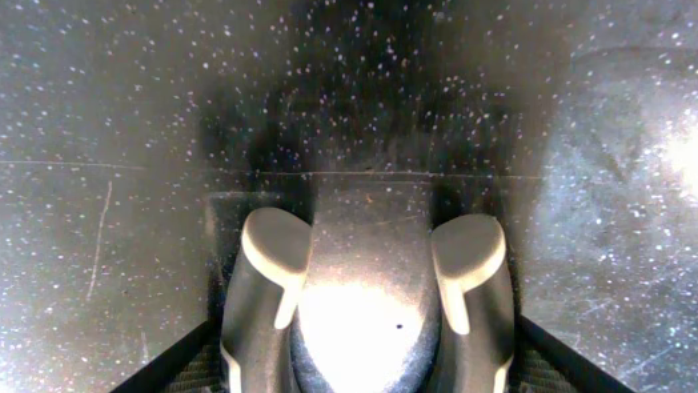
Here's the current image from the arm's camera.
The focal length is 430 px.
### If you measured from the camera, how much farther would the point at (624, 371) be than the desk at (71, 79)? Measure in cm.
3.3

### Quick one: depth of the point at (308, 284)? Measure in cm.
8.8

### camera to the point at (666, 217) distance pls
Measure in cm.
8.1

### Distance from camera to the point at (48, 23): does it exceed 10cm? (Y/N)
N.

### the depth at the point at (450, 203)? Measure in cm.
7.9

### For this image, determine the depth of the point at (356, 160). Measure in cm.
7.5

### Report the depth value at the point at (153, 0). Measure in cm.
6.3

